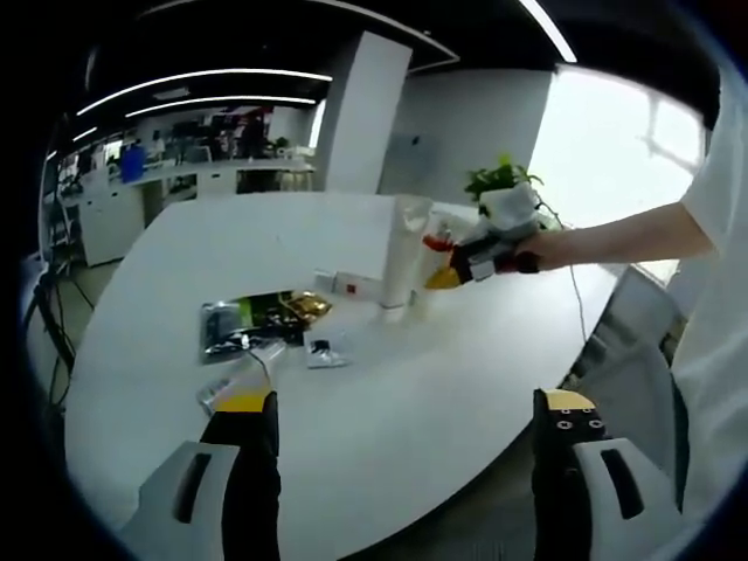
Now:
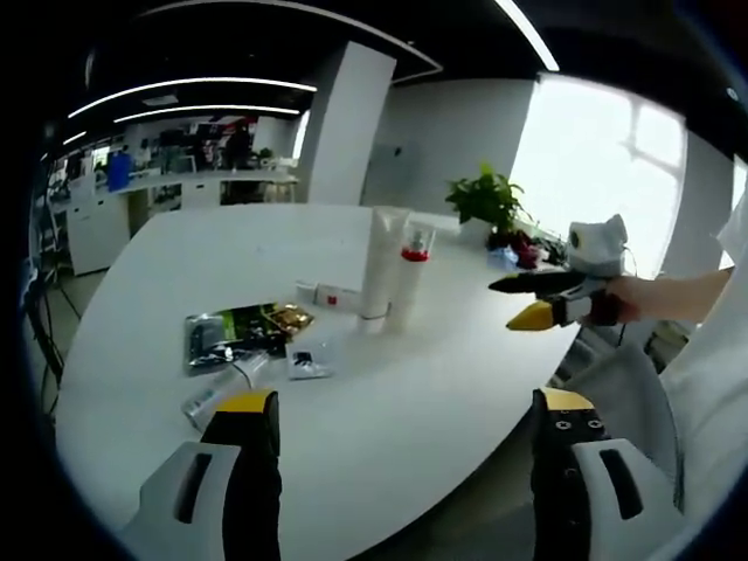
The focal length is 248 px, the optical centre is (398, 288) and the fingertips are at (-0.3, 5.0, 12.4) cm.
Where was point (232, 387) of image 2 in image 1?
[248, 375]
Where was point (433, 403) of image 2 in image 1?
[452, 394]
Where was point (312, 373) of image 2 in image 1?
[330, 362]
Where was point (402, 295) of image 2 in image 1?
[423, 284]
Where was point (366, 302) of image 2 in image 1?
[386, 290]
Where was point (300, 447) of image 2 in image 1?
[312, 439]
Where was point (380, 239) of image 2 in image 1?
[400, 228]
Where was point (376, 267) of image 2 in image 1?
[397, 256]
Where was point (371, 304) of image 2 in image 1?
[391, 293]
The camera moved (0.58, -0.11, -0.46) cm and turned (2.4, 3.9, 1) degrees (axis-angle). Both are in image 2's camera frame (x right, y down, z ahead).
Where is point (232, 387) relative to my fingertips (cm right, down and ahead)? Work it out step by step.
Same point in image 1: (248, 375)
Lens distortion: too large to triangulate
Depth by eye ≈ 19.2 cm
Right of the camera ≈ -16.7 cm
Down from the camera ≈ 10.0 cm
Offset = (right, down, depth) - fingertips = (-16.7, 10.0, 19.2) - (-0.3, 5.0, 12.4) = (-16.4, 5.0, 6.8) cm
Would the fingertips close on that exact spot? no
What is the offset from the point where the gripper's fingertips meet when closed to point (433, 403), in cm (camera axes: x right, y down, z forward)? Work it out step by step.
Same point in image 1: (452, 394)
Lens distortion: small
With the camera's turn undone = (452, 394) rotated by (-2.4, -3.9, -1) degrees = (437, 404)
Disparity in x = 437 - 433 = 4 px, too small to triangulate
Depth by eye ≈ 27.3 cm
Right of the camera ≈ 4.1 cm
Down from the camera ≈ 13.9 cm
Offset = (right, down, depth) - fingertips = (4.1, 13.9, 27.3) - (-0.3, 5.0, 12.4) = (4.4, 8.9, 14.9) cm
Would the fingertips close on that exact spot? no
